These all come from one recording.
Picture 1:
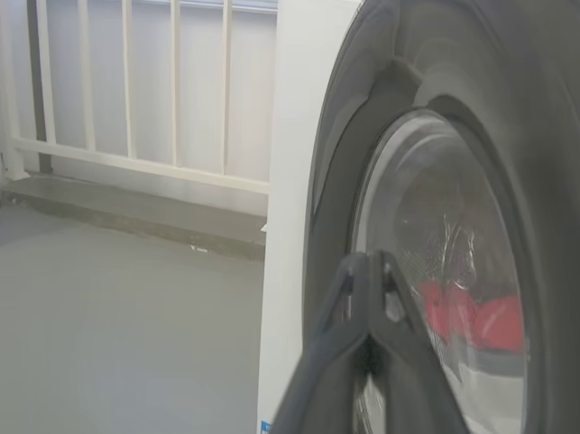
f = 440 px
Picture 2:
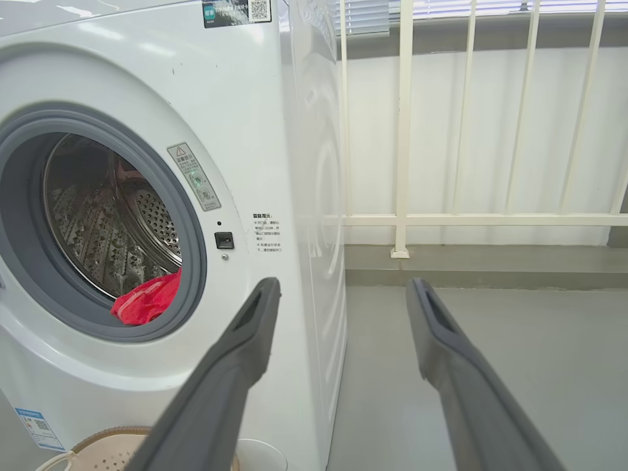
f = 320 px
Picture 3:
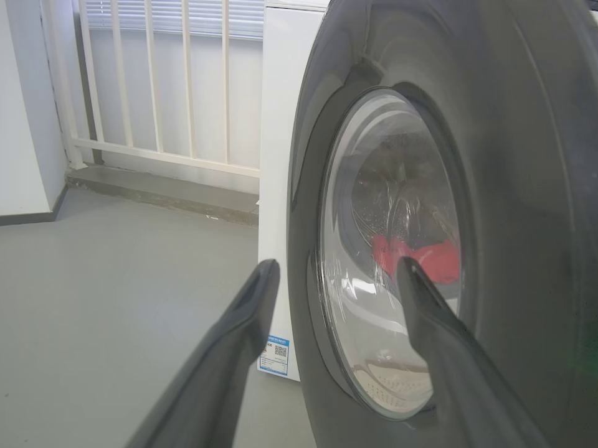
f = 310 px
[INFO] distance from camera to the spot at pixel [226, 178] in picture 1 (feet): 5
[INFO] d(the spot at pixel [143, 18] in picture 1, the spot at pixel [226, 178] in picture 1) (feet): 2
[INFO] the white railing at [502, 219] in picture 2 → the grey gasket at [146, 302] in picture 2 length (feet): 4
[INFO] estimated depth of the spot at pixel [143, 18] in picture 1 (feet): 5
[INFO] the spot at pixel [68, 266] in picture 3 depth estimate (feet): 4
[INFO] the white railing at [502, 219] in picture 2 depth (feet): 4
